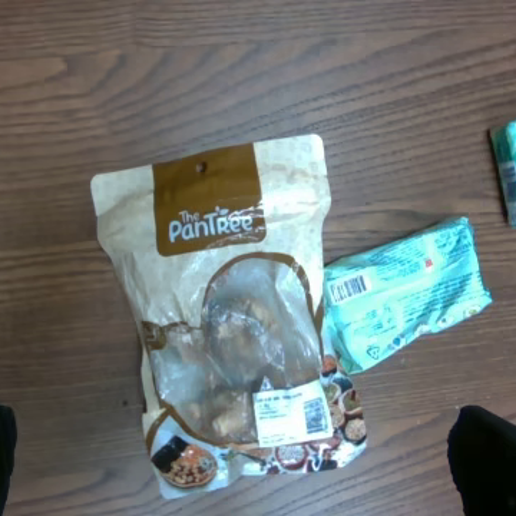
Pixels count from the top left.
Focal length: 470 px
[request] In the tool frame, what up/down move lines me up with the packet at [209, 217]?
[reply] down by 3.2 cm
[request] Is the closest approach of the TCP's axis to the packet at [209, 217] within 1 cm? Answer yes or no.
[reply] no
